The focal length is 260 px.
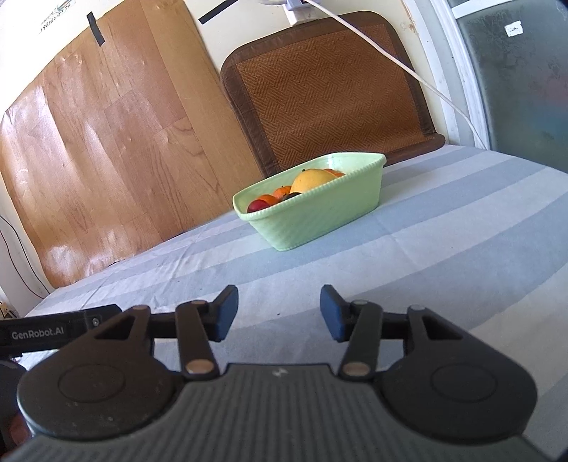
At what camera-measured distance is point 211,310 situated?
0.096 meters

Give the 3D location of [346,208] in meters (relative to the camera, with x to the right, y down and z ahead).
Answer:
(0.071, -0.021, 0.266)

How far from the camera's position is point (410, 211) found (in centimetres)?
24.5

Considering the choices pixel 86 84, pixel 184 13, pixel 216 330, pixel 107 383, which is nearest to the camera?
pixel 107 383

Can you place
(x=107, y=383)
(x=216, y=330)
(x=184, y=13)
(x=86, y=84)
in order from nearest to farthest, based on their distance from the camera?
(x=107, y=383), (x=216, y=330), (x=184, y=13), (x=86, y=84)

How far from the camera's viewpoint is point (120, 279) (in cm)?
41.8

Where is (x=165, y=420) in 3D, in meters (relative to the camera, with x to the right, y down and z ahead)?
(-0.021, 0.037, 0.037)

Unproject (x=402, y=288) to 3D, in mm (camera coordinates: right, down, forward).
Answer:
(85, 41, 162)

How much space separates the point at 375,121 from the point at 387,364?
486 millimetres

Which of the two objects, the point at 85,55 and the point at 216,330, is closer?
the point at 216,330

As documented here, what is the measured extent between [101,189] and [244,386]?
2.136 ft

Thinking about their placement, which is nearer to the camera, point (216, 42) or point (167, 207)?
point (216, 42)

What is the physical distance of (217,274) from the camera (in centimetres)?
29.1

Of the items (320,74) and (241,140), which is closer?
(320,74)

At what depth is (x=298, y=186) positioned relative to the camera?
285mm

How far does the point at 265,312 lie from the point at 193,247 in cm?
25.7

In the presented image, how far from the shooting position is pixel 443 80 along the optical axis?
1.381ft

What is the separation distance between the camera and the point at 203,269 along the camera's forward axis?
0.314 metres

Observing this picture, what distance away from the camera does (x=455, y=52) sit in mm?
335

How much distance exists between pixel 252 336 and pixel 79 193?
0.624 m

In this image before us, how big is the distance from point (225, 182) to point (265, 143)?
0.386ft

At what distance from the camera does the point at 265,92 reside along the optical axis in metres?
0.449

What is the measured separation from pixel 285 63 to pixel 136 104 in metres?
0.323
